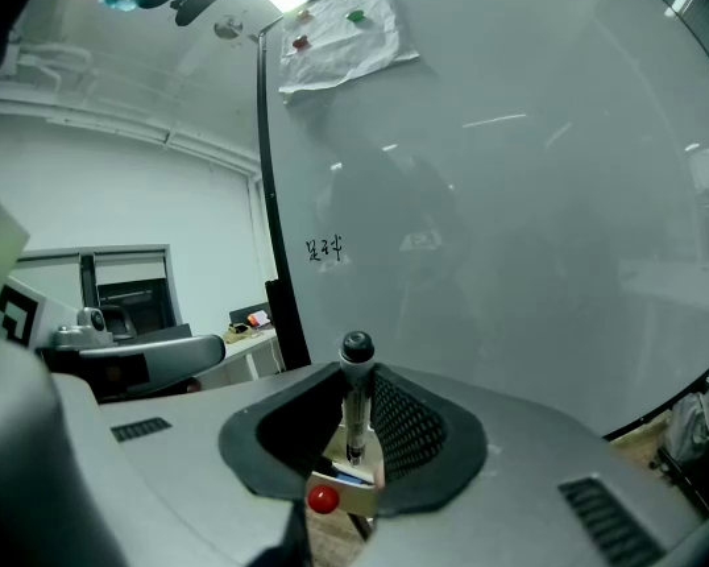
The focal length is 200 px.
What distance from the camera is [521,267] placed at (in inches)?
6.20

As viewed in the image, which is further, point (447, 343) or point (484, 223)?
point (447, 343)

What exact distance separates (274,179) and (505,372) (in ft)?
1.21

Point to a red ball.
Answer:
[322,499]

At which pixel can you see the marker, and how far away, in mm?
[355, 400], 105 mm

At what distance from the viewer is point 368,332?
0.23m

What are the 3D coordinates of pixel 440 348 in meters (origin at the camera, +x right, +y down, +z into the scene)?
(0.091, 0.070, 0.197)

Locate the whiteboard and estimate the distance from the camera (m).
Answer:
[530,201], 0.144 m

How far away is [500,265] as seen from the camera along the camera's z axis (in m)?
0.17

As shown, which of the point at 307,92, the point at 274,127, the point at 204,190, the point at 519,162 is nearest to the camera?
the point at 519,162

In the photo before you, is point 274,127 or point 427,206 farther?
point 274,127

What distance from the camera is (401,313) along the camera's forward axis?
0.21 m

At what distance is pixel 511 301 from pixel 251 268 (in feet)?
8.78

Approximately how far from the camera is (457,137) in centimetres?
15.8

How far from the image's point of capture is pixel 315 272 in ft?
0.79

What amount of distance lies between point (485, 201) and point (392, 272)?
0.387 feet

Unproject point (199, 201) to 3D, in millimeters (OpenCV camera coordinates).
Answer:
(-1825, -940, 1888)

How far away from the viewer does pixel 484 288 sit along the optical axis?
0.570 ft

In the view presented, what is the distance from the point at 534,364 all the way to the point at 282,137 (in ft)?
1.37

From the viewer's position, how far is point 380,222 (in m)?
0.20
